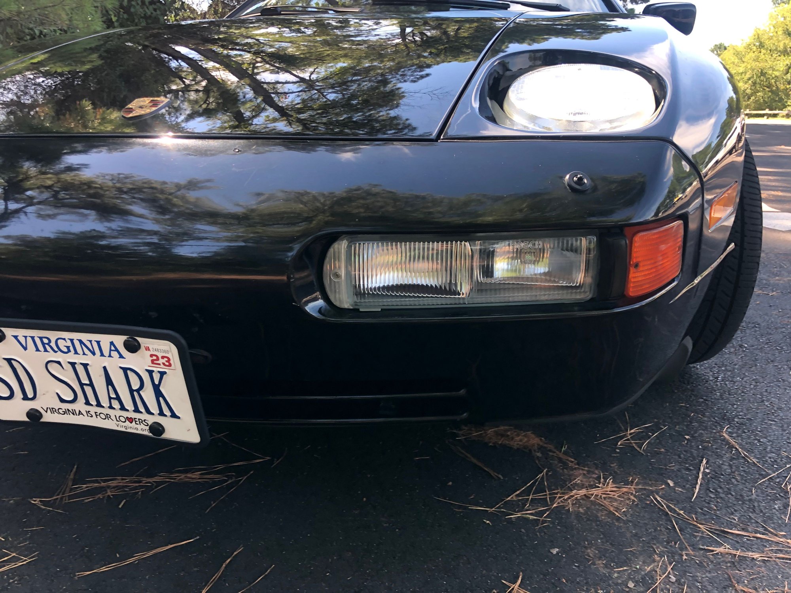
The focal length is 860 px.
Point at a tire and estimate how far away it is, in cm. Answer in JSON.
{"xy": [731, 273], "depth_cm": 197.4}
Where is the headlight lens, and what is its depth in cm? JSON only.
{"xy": [458, 270], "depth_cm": 143.5}
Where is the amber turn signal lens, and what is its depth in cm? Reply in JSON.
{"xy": [653, 257], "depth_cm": 145.3}
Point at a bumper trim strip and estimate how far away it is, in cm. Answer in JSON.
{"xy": [705, 272], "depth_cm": 162.9}
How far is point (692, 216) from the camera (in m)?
1.506
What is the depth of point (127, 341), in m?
1.466
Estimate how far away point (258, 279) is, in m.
1.427
